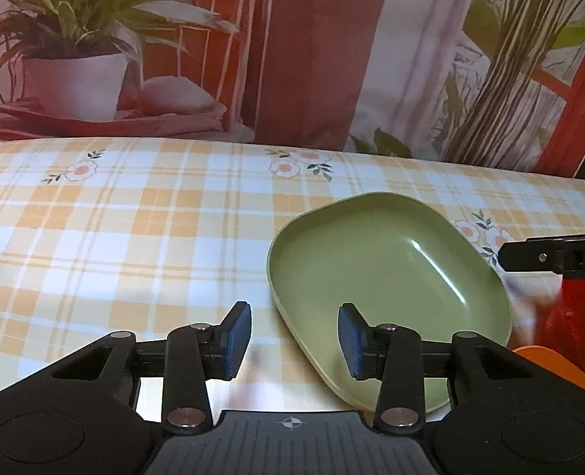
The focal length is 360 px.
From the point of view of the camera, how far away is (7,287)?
0.660 feet

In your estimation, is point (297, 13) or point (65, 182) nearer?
point (65, 182)

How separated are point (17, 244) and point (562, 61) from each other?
0.617 m

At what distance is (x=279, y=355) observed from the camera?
209 mm

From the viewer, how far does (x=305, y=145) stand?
451 millimetres

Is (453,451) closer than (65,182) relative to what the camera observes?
Yes

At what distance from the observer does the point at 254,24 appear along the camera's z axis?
32.3 centimetres

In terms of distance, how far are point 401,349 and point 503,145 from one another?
461 mm

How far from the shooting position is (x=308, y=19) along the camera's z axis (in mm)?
320

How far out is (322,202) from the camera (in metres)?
0.301

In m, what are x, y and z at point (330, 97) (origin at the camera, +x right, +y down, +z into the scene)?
(0.044, -0.162, 0.398)

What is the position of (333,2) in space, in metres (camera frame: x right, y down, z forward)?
(0.041, -0.235, 0.306)

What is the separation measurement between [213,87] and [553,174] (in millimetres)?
515

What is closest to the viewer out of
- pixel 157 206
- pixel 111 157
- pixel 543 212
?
pixel 157 206

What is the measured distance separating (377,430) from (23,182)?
350mm

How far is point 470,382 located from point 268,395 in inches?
5.75

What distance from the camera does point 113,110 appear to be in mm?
378

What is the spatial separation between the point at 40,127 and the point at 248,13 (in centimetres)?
31.3

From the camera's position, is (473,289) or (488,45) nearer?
(473,289)

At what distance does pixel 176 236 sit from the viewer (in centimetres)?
25.6

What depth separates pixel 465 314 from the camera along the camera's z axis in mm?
233

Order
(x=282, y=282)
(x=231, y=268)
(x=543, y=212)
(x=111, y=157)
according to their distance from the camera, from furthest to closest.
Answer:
(x=543, y=212)
(x=111, y=157)
(x=231, y=268)
(x=282, y=282)

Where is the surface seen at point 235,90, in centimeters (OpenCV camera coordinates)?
(-6.5, -16.8, 38.8)
